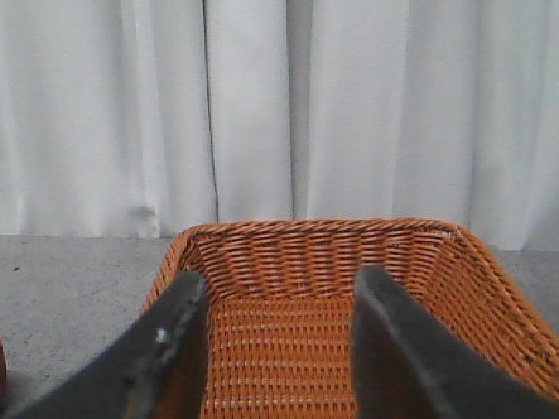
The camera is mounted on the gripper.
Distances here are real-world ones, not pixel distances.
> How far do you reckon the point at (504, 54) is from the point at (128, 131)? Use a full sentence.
The real-world distance between the point at (504, 54) and the point at (128, 131) is approximately 38.3cm.
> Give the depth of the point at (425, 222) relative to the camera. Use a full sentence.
The point at (425, 222) lies at roughly 51.9cm from the camera.
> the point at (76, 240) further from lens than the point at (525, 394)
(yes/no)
Yes
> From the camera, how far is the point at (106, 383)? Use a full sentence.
Judging by eye, the point at (106, 383) is 7.4cm from the camera.
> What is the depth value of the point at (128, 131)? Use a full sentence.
The camera is separated from the point at (128, 131) by 63.9cm.
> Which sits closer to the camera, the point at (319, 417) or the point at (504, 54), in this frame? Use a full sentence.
For the point at (319, 417) versus the point at (504, 54), closer to the camera is the point at (319, 417).
